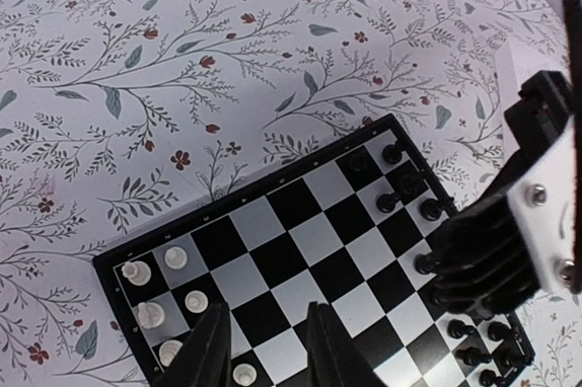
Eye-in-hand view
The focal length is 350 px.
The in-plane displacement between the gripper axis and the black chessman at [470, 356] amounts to 16.2 cm to the right and 15.8 cm down.
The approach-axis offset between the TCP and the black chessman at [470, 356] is 5.3 cm.
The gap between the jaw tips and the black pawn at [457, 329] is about 21.7 cm.
